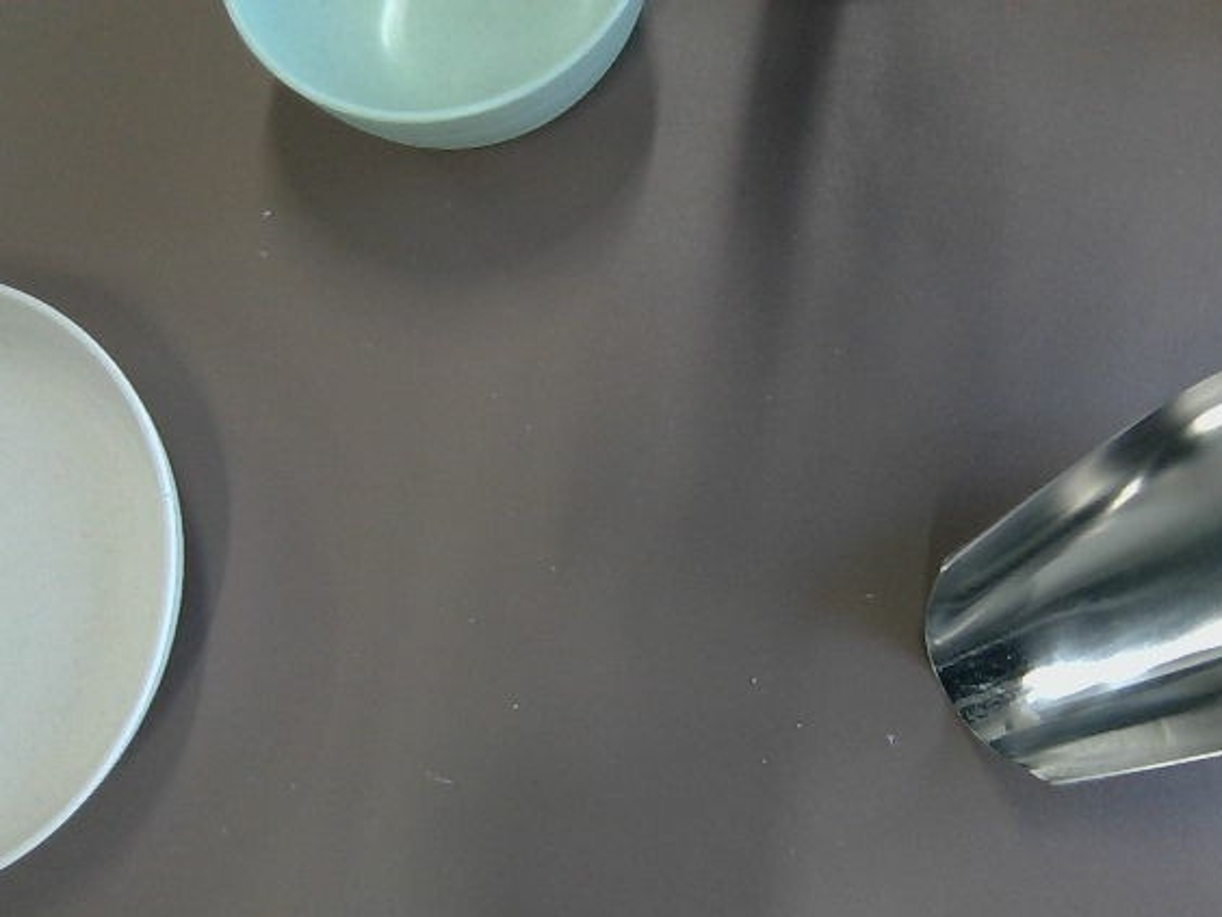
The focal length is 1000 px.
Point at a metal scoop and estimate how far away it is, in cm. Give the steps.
Pixel: (1151, 616)
Edge pixels: (1125, 432), (1191, 759)
Apparent size = √((1191 − 1125)² + (759 − 432)²) = 334 px
Real size ≈ 9.3 cm
Depth = focal length × real size / apparent size = 1000 × 9.3 / 334 = 27.8 cm
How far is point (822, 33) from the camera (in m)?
0.325
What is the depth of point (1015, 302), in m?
0.308
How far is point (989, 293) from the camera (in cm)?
30.9
